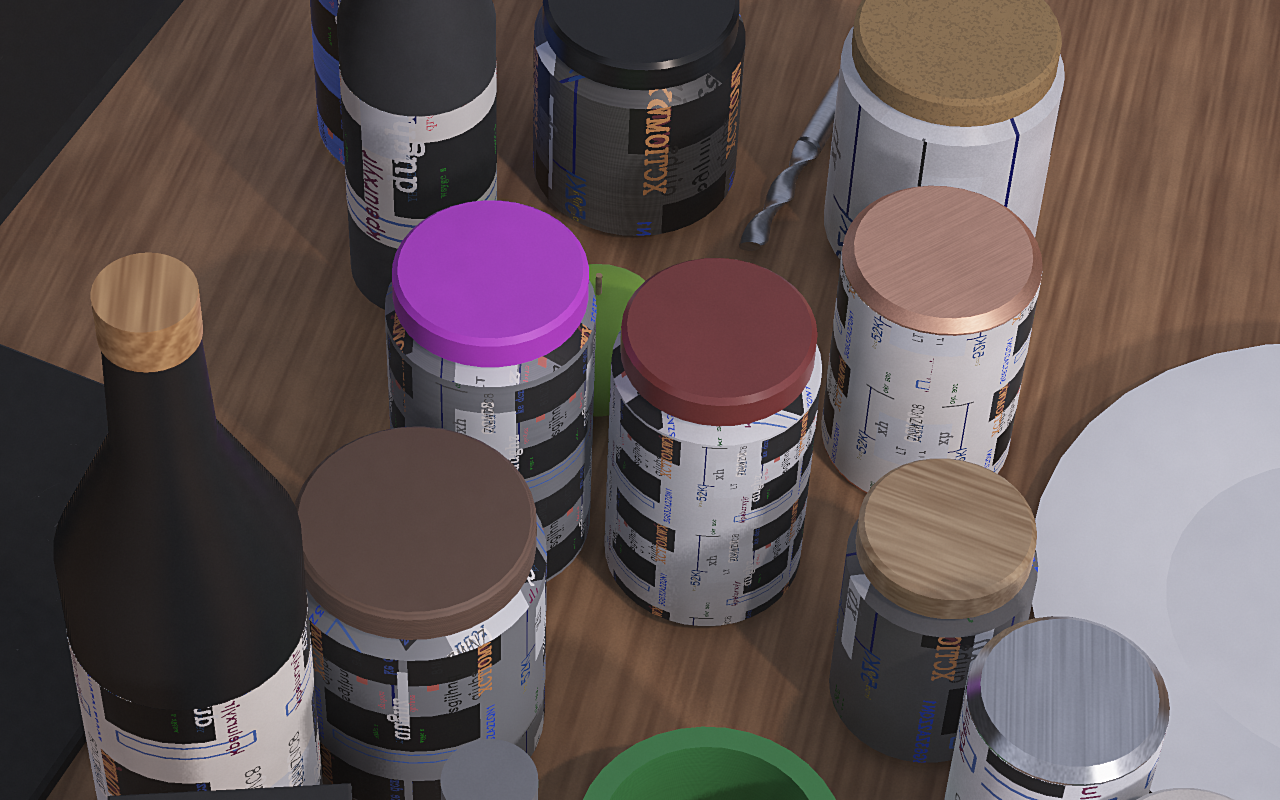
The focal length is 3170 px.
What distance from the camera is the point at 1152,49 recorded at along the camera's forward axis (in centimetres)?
139.6

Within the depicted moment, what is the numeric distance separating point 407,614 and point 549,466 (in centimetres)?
11.8

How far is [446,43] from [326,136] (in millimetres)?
168

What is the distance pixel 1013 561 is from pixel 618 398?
0.150 m

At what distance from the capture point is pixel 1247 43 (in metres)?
1.401

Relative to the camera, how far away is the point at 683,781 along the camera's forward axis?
3.648 feet

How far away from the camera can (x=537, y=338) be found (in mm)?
1086

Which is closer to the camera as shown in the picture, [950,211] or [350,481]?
[350,481]

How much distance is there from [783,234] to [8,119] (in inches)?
14.01

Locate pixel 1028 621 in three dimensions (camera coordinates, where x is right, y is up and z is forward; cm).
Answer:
(12.8, -7.3, 104.7)

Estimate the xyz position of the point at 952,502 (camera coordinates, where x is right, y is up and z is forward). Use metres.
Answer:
(0.108, -0.036, 1.098)

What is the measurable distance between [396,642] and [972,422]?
0.257 m

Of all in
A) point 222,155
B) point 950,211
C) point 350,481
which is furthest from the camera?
point 222,155

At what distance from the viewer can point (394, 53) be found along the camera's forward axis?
1173mm

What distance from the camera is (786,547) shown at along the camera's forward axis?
1167 mm

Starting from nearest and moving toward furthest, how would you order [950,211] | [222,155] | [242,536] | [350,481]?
[242,536]
[350,481]
[950,211]
[222,155]

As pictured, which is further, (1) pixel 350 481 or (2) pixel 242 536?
(1) pixel 350 481

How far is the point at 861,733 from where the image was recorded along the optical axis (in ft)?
3.764

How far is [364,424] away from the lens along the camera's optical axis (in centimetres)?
124.6

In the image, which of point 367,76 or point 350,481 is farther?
point 367,76

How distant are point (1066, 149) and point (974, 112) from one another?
155 mm

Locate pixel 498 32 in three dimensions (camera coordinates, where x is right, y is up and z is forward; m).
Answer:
(-0.062, 0.161, 1.390)

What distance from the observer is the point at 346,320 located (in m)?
1.280
